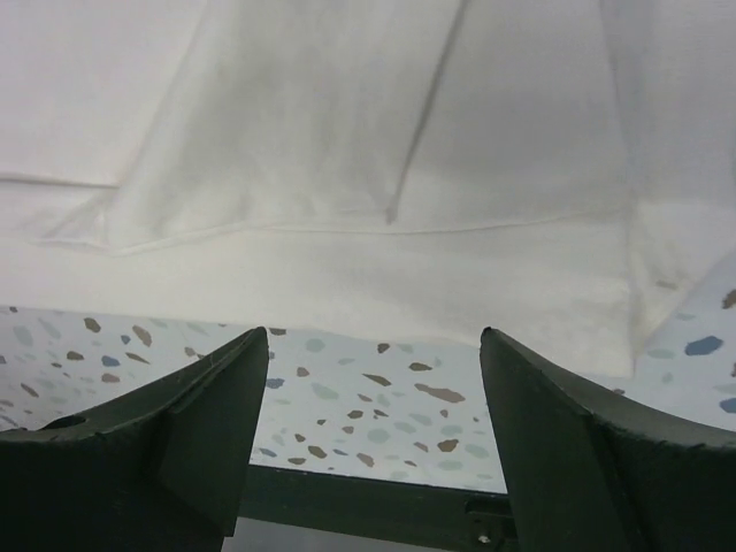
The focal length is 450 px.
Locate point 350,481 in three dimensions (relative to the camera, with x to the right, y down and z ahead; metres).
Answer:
(-0.023, 0.167, 0.380)

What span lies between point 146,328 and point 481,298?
8.64 inches

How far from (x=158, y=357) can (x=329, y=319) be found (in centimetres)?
14.8

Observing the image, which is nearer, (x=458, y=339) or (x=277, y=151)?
(x=277, y=151)

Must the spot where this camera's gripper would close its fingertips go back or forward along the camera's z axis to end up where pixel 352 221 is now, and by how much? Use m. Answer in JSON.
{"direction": "forward", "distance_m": 0.055}

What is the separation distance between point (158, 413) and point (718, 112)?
0.594 feet

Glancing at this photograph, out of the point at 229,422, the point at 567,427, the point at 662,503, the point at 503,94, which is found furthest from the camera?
the point at 503,94

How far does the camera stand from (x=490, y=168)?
0.573 ft

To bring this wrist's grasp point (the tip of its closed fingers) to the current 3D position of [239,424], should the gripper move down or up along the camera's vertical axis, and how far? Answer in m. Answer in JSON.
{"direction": "down", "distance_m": 0.019}

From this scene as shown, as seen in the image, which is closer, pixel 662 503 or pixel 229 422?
pixel 662 503

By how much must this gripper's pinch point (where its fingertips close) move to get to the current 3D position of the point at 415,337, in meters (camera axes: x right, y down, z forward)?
(0.022, 0.012, 0.098)

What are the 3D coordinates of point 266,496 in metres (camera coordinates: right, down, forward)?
(-0.108, 0.206, 0.436)

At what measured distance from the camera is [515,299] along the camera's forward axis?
0.215 metres

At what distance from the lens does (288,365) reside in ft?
0.955

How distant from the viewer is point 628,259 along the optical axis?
0.617ft

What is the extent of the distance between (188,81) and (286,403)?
0.221 m

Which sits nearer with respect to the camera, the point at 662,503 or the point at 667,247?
the point at 662,503

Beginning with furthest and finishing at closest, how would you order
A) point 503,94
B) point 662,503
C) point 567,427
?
point 503,94 > point 567,427 > point 662,503

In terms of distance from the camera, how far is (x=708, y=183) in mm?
161

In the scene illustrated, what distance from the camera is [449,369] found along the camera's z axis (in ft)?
0.852

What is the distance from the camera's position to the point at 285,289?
0.798 ft

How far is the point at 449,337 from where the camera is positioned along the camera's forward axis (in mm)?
242

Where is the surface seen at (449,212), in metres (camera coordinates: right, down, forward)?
(0.030, -0.030, 0.191)

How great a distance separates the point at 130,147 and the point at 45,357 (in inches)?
9.69

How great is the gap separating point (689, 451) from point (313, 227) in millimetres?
180

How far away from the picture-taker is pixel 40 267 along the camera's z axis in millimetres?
277

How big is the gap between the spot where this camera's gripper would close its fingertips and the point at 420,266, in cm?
7.3
